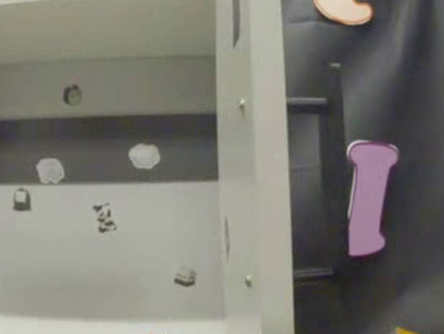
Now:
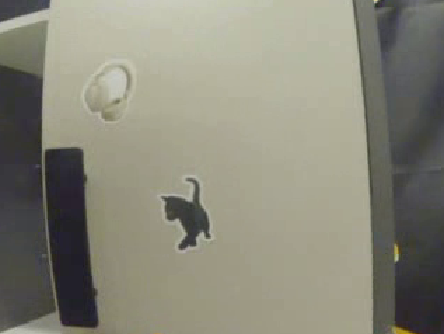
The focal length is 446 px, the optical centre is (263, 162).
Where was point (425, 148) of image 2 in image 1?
hidden
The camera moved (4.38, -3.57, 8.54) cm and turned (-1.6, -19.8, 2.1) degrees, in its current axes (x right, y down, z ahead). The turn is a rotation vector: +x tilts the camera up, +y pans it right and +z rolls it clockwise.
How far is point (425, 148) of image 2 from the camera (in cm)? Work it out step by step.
In image 1: hidden, so can't triangulate
Depth: about 88.3 cm
